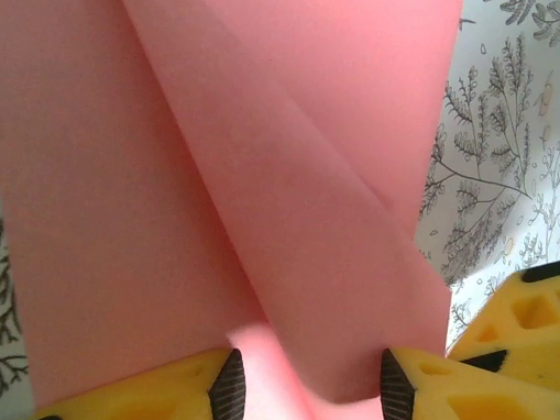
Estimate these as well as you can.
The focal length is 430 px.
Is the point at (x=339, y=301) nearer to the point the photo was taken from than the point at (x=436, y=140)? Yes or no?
yes

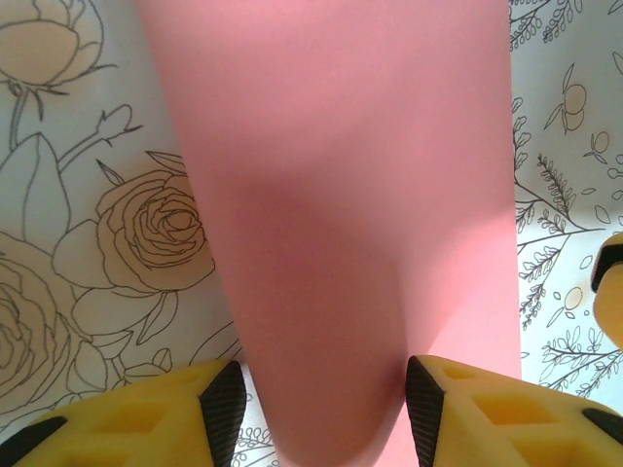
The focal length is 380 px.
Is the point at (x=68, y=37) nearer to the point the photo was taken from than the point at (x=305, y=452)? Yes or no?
yes

